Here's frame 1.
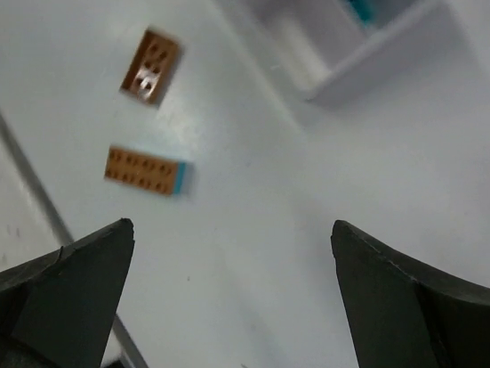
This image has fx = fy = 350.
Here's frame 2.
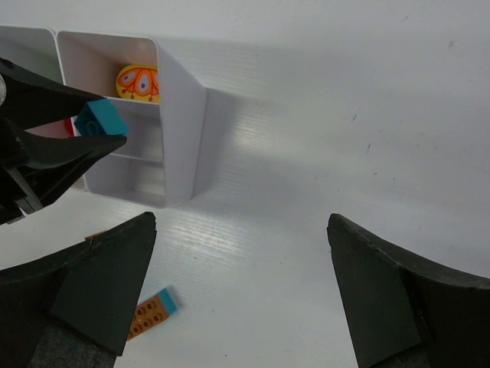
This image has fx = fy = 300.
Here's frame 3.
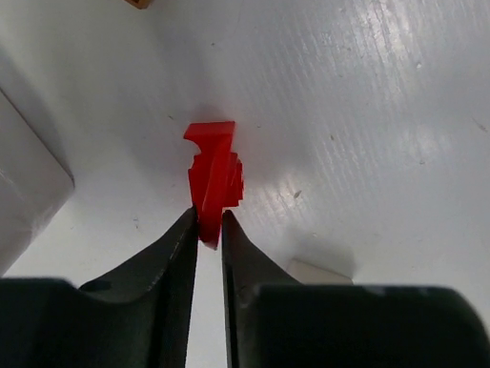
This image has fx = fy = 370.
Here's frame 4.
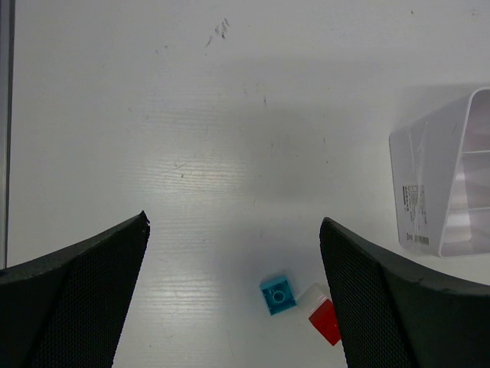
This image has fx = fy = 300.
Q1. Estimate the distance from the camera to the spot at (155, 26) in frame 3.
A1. ~13.7 centimetres

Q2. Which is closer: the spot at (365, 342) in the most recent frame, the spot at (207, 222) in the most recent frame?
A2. The spot at (365, 342) in the most recent frame

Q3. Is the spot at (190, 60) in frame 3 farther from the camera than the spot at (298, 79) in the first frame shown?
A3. No

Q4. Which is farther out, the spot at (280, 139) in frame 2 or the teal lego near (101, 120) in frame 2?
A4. The spot at (280, 139) in frame 2

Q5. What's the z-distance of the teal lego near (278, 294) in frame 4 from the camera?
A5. ~33.5 centimetres

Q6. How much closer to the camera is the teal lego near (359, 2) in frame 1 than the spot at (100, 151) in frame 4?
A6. 8.0 centimetres

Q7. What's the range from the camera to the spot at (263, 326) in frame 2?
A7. ~35.9 centimetres

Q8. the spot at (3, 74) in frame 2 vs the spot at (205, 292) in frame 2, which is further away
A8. The spot at (205, 292) in frame 2

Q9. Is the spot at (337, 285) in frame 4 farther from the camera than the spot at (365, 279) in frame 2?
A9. Yes

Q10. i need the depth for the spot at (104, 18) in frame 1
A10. ~32.9 centimetres

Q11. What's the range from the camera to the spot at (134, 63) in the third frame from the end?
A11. ~31.1 centimetres

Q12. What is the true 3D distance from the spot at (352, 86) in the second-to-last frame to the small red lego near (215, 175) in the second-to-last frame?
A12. ~6.4 centimetres

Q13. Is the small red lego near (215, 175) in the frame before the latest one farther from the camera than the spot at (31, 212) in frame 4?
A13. No

